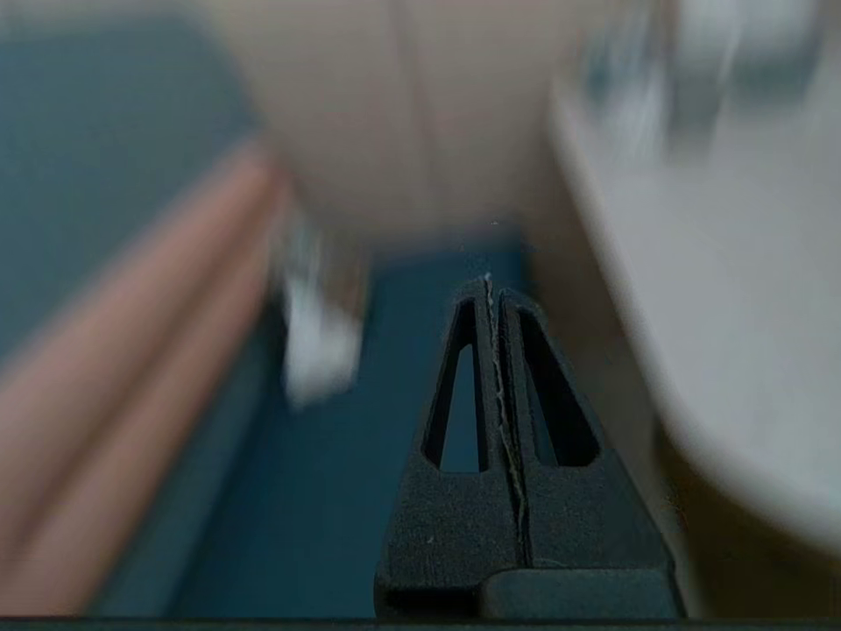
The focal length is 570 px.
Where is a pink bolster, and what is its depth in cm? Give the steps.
Pixel: (78, 393)
Opposite edges: (26, 347), (159, 483)
Apparent size = √((159 - 26)² + (483 - 347)²) = 190 px
Real size ≈ 22.4 cm
Distance from the camera = focal length × real size / apparent size = 570 × 22.4 / 190 = 67.2 cm
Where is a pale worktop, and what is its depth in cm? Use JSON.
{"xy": [796, 350], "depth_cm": 43.2}
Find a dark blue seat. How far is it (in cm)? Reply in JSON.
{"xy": [367, 490], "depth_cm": 84.8}
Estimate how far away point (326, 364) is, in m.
1.10
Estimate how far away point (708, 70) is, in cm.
77.8
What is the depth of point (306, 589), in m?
0.73
